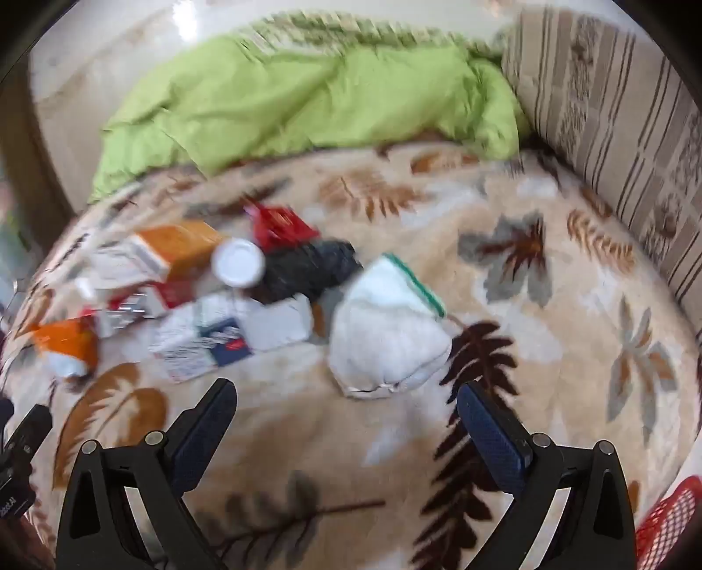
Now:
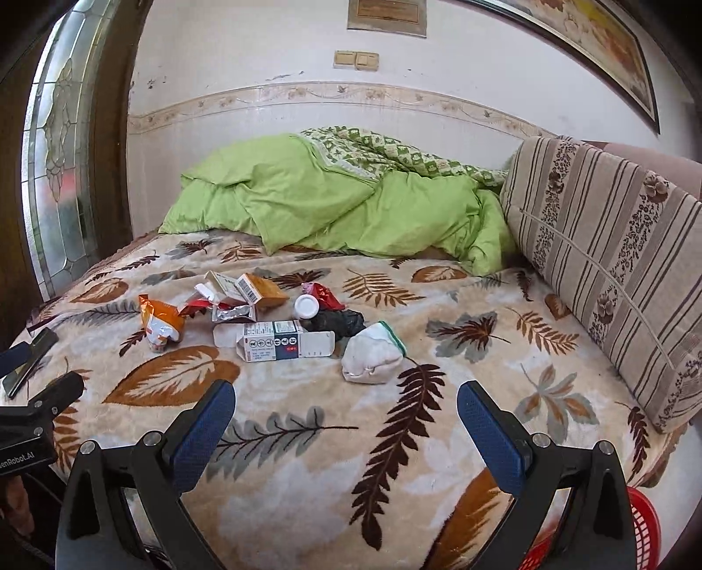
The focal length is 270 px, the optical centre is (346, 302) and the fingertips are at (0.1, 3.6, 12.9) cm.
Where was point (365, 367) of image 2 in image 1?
[380, 382]
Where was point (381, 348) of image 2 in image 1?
[409, 337]
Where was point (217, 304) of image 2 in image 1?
[105, 306]
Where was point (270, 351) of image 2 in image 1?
[202, 360]
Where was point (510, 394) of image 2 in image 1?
[598, 357]
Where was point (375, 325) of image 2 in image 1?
[379, 266]
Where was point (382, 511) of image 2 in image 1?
out of view
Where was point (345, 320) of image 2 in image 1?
[323, 263]
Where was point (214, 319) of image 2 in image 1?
[110, 330]
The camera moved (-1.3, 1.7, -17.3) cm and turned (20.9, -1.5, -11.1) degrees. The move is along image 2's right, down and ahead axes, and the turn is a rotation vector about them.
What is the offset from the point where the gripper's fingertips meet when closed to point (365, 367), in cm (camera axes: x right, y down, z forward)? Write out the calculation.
Same point in image 1: (380, 382)
Lens distortion: small
Corrected for the turn = (380, 382) rotated by (-20.9, 1.5, 11.1) degrees = (365, 516)
Parallax in y = 516 − 367 = 149 px
Pixels from centre = 516 − 302 = 214 px
Depth = (focal length × move down − pixels from centre × move ahead) ÷ parallax = (270 × 1.7 − 214 × (-17.3)) ÷ 149 = (459 − (-3702.2)) ÷ 149 = 4161.2 ÷ 149 = 27.9 cm
Right of the camera ≈ 2.1 cm
Down from the camera ≈ 6.8 cm
Offset = (right, down, depth) − fingertips = (2.1, 6.8, 27.9) − (0.1, 3.6, 12.9) = (2.0, 3.2, 15.0) cm
Between the fingers? no
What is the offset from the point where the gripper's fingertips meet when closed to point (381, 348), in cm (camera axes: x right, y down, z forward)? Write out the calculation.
Same point in image 1: (409, 337)
Lens distortion: small
Corrected for the turn = (409, 337) rotated by (-20.9, 1.5, 11.1) degrees = (406, 462)
Parallax in y = 462 − 348 = 114 px
Pixels from centre = 462 − 302 = 160 px
Depth = (focal length × move down − pixels from centre × move ahead) ÷ parallax = (270 × 1.7 − 160 × (-17.3)) ÷ 114 = (459 − (-2768)) ÷ 114 = 3227 ÷ 114 = 28.3 cm
Right of the camera ≈ 3.8 cm
Down from the camera ≈ 4.9 cm
Offset = (right, down, depth) − fingertips = (3.8, 4.9, 28.3) − (0.1, 3.6, 12.9) = (3.7, 1.3, 15.4) cm
Between the fingers? no
